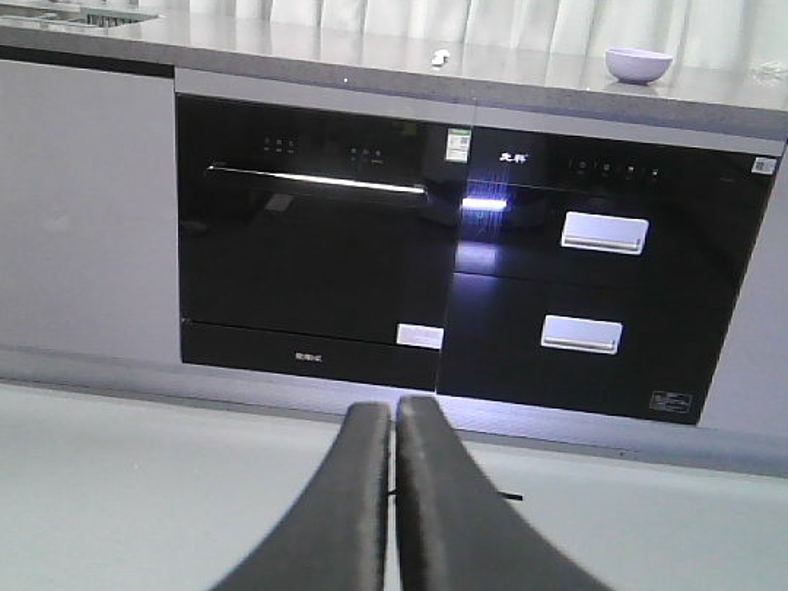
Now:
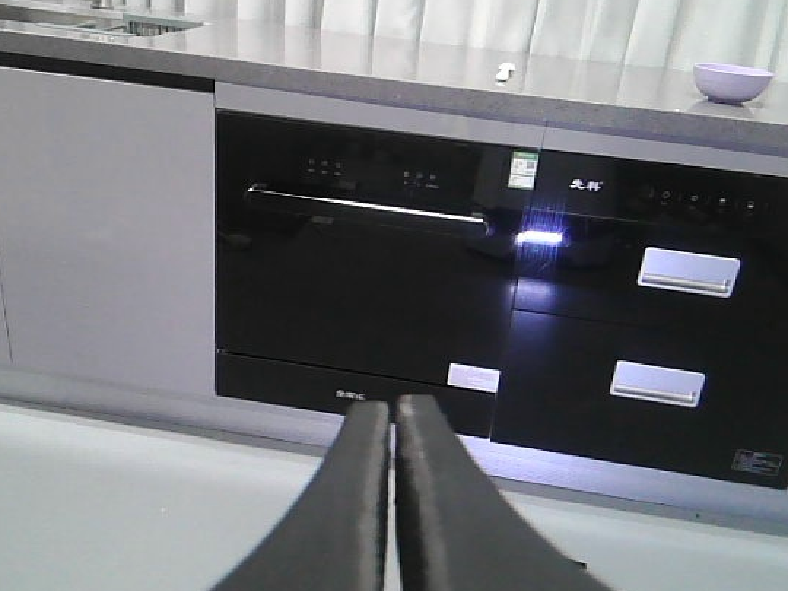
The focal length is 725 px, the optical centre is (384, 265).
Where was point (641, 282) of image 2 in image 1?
[564, 243]
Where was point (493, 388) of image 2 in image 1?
[438, 345]
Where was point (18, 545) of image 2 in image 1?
[0, 499]
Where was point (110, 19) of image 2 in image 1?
[68, 12]
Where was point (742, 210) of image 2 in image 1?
[648, 177]
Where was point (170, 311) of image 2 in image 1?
[135, 284]
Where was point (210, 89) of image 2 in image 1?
[171, 75]
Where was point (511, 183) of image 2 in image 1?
[448, 157]
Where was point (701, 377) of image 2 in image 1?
[619, 327]
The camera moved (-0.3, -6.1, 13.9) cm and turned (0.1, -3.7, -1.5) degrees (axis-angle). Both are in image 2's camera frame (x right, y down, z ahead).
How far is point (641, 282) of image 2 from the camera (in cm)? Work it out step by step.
Match in image 1: (564, 243)
Lens distortion: small
With the camera's turn undone = (564, 243) rotated by (-0.1, 3.7, 1.5) degrees = (615, 249)
Disparity in y = 249 - 282 = -33 px
Pixels from centre = 249 - 265 = -16 px
Depth = (focal length * move down - pixels from centre * move ahead) / disparity = (725 * (-6.1) - (-16) * 13.9) / (-33) = (-4422.5 - (-222.4)) / (-33) = -4200.1 / (-33) = 127.3 cm
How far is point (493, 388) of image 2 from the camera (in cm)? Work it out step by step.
Match in image 1: (438, 345)
Lens distortion: small
With the camera's turn undone = (438, 345) rotated by (-0.1, 3.7, 1.5) degrees = (483, 349)
Disparity in y = 349 - 388 = -39 px
Pixels from centre = 349 - 265 = 84 px
Depth = (focal length * move down - pixels from centre * move ahead) / disparity = (725 * (-6.1) - 84 * 13.9) / (-39) = (-4422.5 - 1167.6) / (-39) = -5590.1 / (-39) = 143.3 cm
